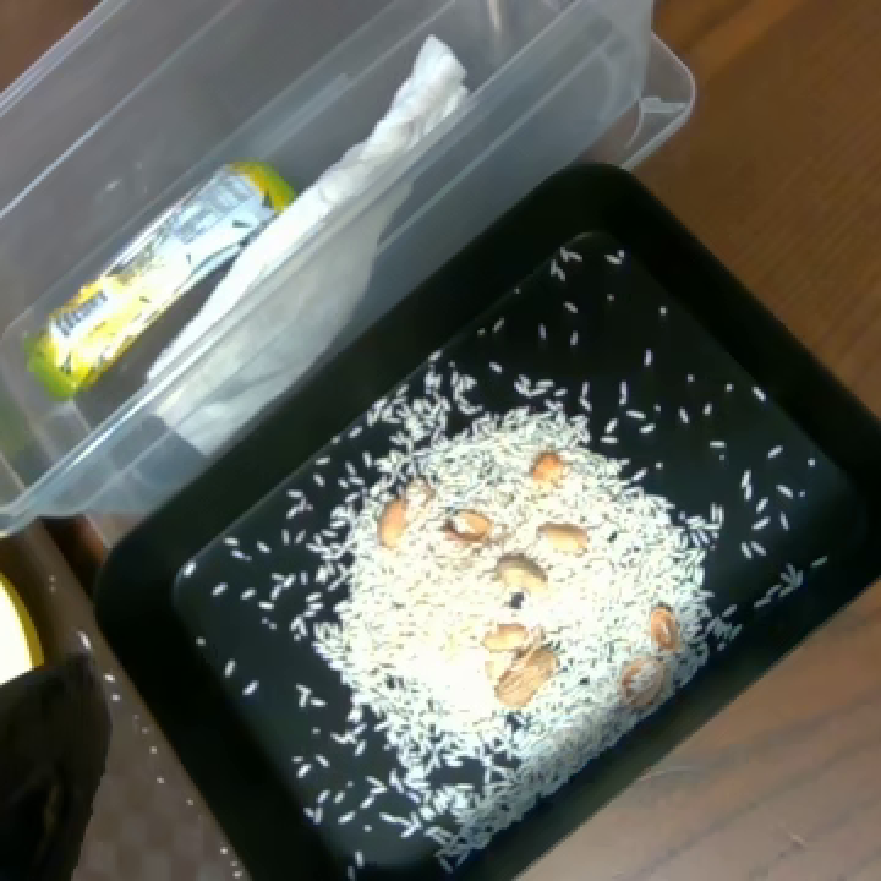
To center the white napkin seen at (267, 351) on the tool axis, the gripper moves 85 mm left and 25 mm down.
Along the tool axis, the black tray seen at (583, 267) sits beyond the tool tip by 265 mm.
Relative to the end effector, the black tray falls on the right.
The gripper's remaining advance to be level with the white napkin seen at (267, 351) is 217 mm.
